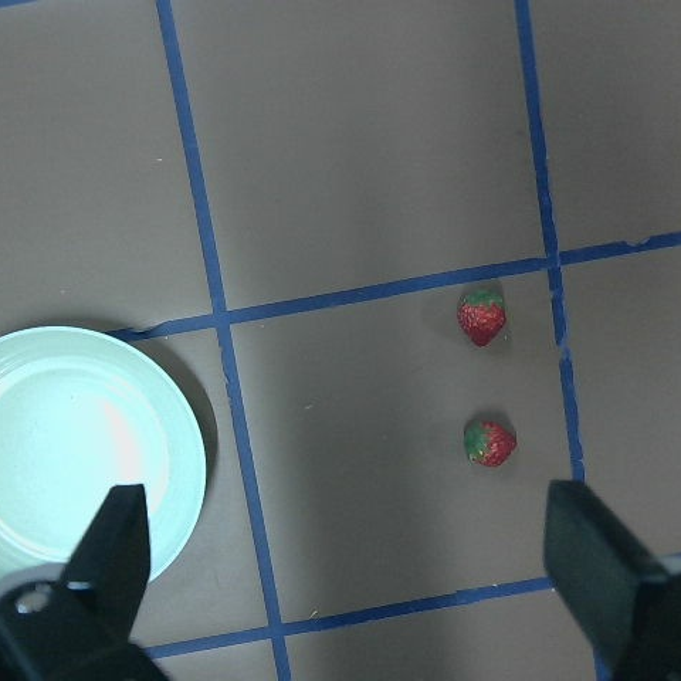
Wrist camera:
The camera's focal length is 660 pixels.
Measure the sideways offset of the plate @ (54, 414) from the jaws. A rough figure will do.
Left by 18 cm

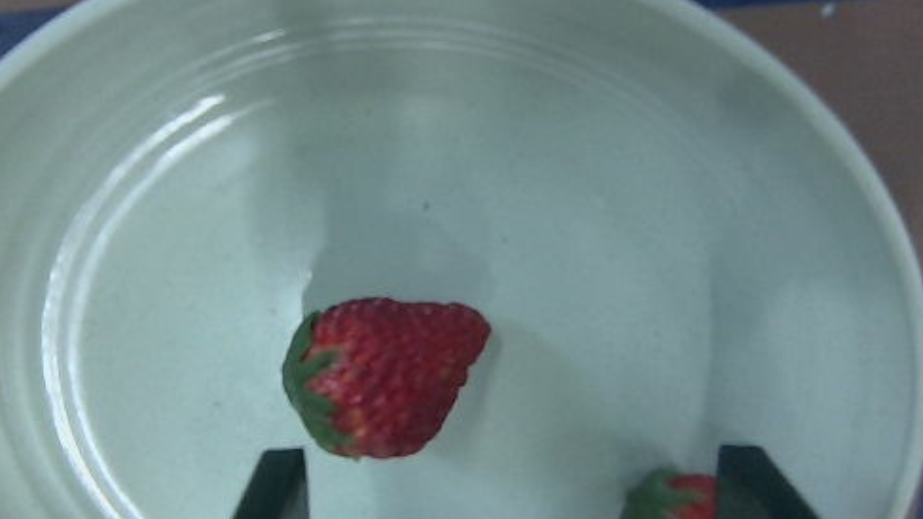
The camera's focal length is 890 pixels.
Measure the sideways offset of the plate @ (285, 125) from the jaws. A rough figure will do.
Left by 4 cm

